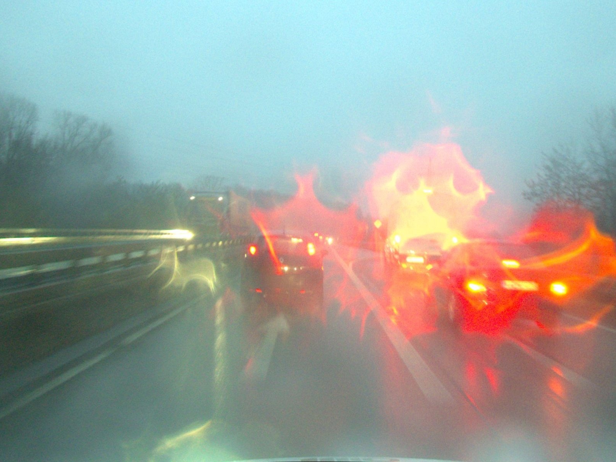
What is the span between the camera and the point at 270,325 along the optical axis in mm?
11025

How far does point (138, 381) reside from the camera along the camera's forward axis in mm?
6043

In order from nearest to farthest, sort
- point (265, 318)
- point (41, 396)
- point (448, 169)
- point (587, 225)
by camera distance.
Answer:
point (41, 396) → point (265, 318) → point (448, 169) → point (587, 225)

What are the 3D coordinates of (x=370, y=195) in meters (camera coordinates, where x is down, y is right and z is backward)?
(-3.29, 5.97, -59.45)

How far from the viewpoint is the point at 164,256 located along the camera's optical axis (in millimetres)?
15141

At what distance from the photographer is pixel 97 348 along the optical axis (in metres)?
7.58

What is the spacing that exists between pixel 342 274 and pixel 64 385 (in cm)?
603

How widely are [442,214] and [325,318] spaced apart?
357 inches

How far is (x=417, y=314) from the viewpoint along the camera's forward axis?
18.8 metres

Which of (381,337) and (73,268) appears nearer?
(381,337)

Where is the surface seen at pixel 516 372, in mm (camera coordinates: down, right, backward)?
(1876, 2906, -8646)

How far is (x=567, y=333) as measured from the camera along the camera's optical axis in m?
8.78

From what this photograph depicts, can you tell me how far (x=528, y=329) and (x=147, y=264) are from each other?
27.8ft

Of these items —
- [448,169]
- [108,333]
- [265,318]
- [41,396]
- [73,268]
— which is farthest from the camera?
[448,169]

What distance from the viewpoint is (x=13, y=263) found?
23.9 ft

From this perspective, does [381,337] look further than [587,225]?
No

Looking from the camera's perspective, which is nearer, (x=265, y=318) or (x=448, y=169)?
(x=265, y=318)

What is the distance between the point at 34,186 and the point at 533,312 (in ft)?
140

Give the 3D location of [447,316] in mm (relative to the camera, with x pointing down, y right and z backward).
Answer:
(1186, 2037, -9026)

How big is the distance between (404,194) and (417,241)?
4.68 ft

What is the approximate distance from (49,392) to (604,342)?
23.1 feet

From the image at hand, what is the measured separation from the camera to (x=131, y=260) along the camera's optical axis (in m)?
12.4

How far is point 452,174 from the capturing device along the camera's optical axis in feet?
61.7
